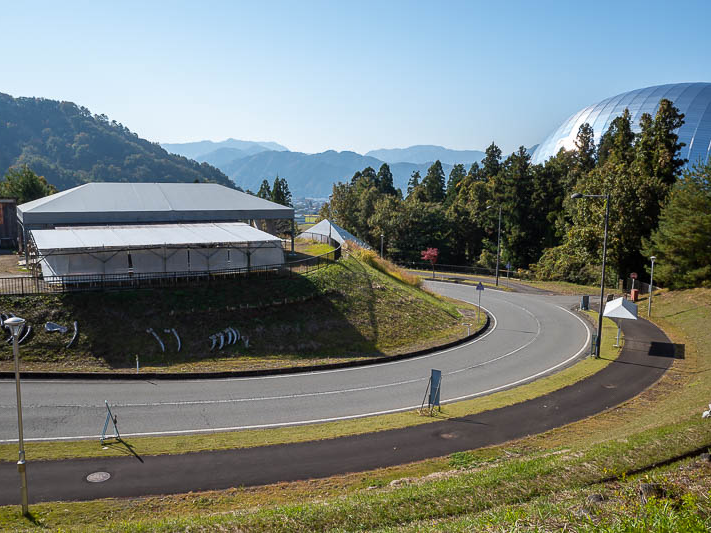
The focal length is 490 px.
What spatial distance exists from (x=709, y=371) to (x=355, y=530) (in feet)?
66.7

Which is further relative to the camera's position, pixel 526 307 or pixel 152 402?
pixel 526 307

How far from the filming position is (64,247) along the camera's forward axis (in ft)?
78.8

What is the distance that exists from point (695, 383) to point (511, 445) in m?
10.9

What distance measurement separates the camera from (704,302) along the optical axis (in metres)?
33.1

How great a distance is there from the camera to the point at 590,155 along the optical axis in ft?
252

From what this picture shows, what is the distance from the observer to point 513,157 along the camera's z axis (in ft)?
214

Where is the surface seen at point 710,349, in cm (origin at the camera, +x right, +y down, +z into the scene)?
(1831, 428, 2512)

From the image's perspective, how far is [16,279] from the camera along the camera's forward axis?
24440 mm

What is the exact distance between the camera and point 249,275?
1164 inches

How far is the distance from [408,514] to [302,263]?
24395mm

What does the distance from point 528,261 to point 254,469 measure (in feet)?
195

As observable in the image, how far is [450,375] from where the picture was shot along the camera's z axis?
902 inches

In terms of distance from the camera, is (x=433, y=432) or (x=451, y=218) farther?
(x=451, y=218)

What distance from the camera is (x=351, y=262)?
36943mm

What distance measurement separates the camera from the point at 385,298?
31.7m

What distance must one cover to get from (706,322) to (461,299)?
56.7 ft

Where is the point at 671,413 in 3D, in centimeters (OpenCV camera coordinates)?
(1022, 475, 1576)

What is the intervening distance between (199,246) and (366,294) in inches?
418

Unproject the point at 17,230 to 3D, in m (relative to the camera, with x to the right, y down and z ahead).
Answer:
(-26.90, -2.86, 39.40)

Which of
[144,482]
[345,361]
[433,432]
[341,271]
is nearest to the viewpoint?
[144,482]

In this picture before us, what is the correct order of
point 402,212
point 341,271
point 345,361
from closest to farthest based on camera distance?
point 345,361 → point 341,271 → point 402,212

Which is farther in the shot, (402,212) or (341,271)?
(402,212)
